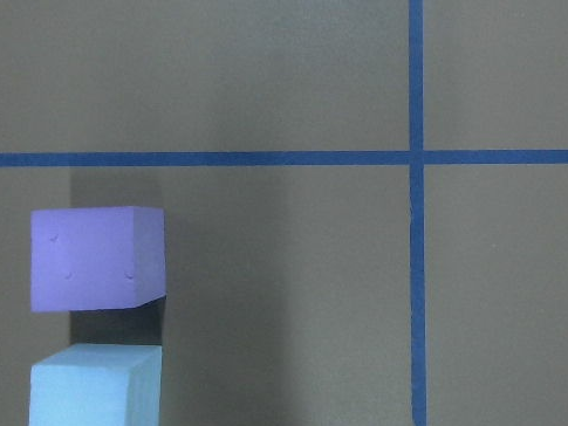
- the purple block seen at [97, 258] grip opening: 8.0 cm
